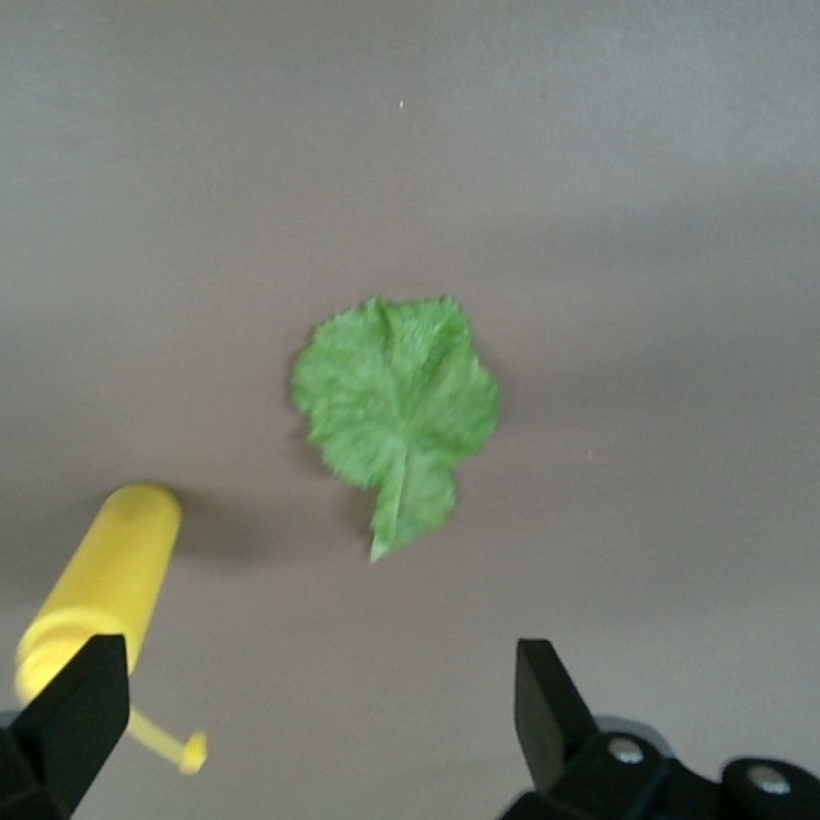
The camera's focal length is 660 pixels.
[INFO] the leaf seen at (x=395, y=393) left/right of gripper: right
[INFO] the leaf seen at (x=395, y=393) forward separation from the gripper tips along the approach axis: 23.2 centimeters
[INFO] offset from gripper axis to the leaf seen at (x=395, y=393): right: 2.7 centimeters, up: 4.4 centimeters
